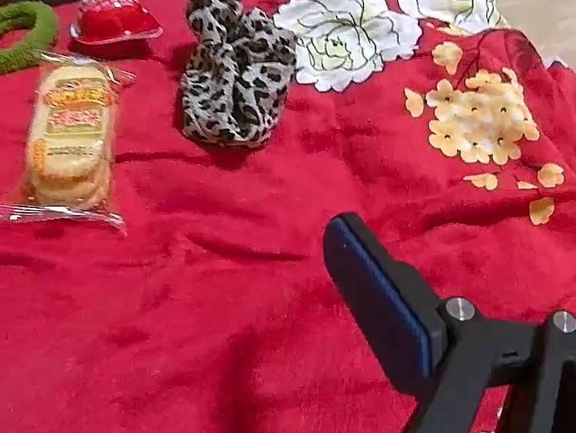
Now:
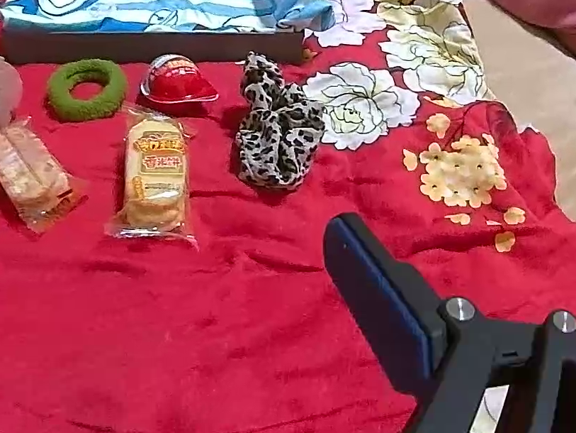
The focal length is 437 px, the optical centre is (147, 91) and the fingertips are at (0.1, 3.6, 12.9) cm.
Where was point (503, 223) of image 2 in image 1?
[538, 186]
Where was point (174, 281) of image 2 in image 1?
[91, 279]
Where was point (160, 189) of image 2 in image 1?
[68, 155]
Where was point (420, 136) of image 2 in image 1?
[425, 72]
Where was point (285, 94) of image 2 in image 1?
[244, 22]
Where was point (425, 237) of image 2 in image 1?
[440, 207]
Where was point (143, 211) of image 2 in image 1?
[48, 185]
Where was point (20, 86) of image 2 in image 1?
out of view
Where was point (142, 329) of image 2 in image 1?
[45, 347]
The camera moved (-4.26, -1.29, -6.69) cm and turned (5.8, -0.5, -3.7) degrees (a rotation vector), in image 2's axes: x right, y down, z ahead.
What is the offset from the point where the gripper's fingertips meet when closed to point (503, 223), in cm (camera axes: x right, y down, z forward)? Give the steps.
In image 1: (538, 186)
Lens distortion: too large to triangulate
Depth: about 20.9 cm
Right of the camera: about 23.9 cm
Down from the camera: about 8.8 cm
From the fingertips = (right, down, depth) - fingertips = (23.9, 8.8, 20.9) - (0.1, 3.6, 12.9) = (23.8, 5.2, 8.0) cm
Between the fingers? no
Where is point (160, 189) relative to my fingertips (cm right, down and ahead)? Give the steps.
In image 1: (68, 155)
Lens distortion: small
Corrected for the turn = (68, 155) rotated by (-5.8, 0.5, 3.7) degrees = (65, 196)
Shift in x = 65 - 160 = -95 px
Pixels from centre = 65 - 147 = -82 px
Depth = (focal length * move right - pixels from centre * move ahead) / shift = (437 * (-4.26) - (-82) * (-6.69)) / (-95) = (-1861.62 - 548.58) / (-95) = -2410.2 / (-95) = 25.4 cm
Right of the camera = (x - centre x) * depth / focal length = (160 - 147) * 25.4 / 437 = 0.8 cm
Down from the camera = (y - centre y) * depth / focal length = (189 - 91) * 25.4 / 437 = 5.7 cm
From the fingertips = (right, down, depth) - fingertips = (0.8, 5.7, 25.4) - (0.1, 3.6, 12.9) = (0.7, 2.1, 12.5) cm
Between the fingers? no
